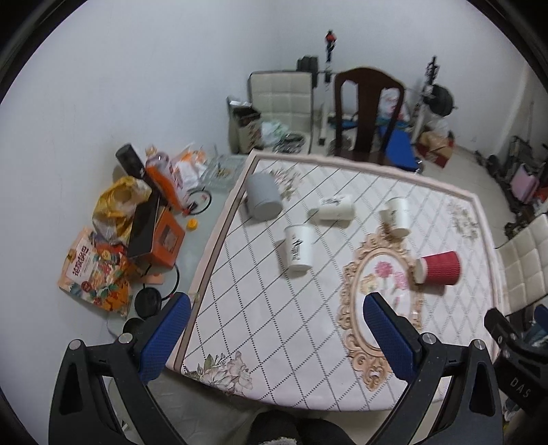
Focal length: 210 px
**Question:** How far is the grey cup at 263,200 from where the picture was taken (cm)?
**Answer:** 50.3

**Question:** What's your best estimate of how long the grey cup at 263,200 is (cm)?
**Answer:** 13.3

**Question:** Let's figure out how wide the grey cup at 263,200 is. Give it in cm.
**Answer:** 8.8

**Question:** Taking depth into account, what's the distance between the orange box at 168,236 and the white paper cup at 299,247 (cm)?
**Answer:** 32.0

